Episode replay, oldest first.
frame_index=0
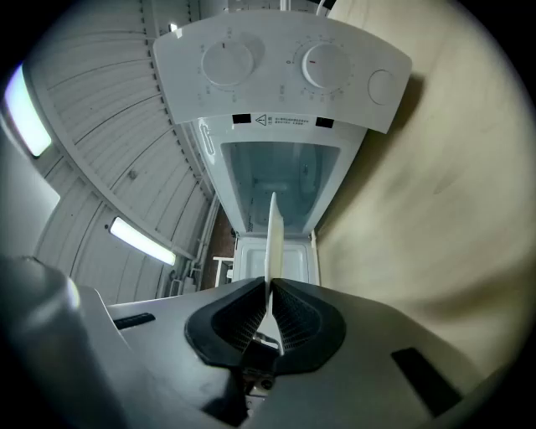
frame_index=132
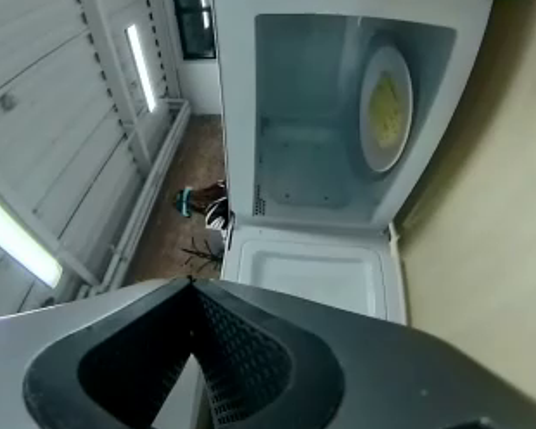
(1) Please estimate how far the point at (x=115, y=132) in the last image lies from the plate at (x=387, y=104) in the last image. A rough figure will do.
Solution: 123in
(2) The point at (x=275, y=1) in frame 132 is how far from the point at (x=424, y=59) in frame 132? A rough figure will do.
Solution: 7in
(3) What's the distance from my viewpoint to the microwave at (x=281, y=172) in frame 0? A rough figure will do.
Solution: 20in
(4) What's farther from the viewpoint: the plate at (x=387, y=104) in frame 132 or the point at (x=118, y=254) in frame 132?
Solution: the point at (x=118, y=254) in frame 132
